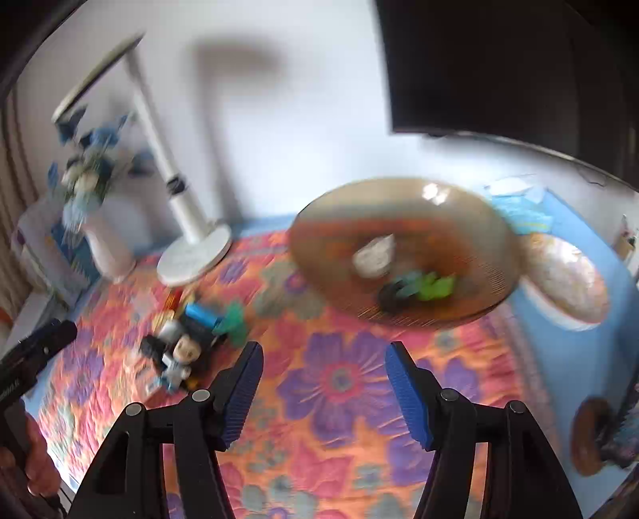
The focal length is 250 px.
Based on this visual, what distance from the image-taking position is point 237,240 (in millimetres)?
415

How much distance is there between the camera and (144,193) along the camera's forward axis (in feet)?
1.389

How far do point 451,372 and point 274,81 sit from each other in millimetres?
463

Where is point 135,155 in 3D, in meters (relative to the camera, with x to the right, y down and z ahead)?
(-0.376, -0.257, 0.338)

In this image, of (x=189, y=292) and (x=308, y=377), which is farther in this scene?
(x=189, y=292)

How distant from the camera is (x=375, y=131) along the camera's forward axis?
356 millimetres

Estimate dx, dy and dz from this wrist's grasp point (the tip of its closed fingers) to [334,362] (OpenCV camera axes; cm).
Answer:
(1.1, 4.0, 9.7)

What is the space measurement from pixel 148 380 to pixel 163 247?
35.6cm

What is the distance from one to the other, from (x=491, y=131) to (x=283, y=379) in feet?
1.371

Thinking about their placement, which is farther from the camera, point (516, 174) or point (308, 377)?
point (516, 174)

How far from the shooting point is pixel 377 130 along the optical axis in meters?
0.353

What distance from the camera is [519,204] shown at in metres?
0.302

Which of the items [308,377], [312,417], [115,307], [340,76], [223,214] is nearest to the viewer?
[312,417]

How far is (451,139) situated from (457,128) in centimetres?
11.6

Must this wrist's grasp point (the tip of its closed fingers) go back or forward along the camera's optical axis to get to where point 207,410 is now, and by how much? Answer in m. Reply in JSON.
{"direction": "back", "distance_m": 0.063}

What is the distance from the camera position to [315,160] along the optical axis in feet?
1.308

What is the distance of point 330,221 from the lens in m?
0.335

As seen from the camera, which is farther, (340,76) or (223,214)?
(223,214)

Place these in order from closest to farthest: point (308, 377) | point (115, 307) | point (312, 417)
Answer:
point (312, 417) → point (308, 377) → point (115, 307)

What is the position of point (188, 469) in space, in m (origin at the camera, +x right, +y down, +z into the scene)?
(-0.033, 0.046, 0.041)

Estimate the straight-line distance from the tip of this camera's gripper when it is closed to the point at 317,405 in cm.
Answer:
9.9

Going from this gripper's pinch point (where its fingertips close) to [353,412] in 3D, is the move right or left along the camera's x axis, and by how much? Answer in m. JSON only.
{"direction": "right", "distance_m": 0.025}

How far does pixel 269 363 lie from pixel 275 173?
0.337 meters

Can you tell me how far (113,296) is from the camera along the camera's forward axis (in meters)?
0.369

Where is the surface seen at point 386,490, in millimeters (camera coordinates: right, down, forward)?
(49, 158, 133)

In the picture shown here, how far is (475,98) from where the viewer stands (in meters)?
0.213

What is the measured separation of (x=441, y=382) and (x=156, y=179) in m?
0.595
